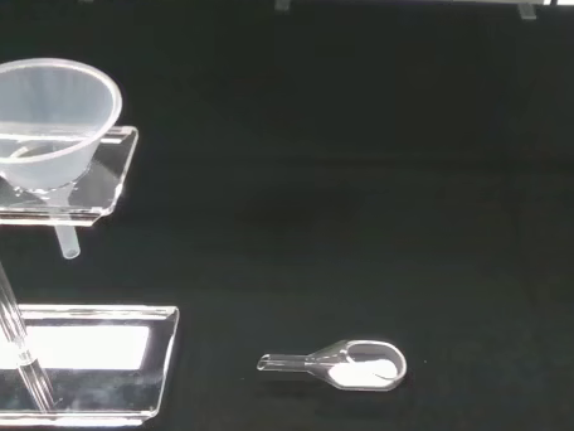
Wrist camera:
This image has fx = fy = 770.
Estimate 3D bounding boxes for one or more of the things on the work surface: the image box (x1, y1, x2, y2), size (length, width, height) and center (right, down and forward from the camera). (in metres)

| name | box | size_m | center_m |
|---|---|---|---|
| clear glass flask | [257, 340, 407, 392] | [0.107, 0.029, 0.018] | [0.034, 0.107, 0.560] |

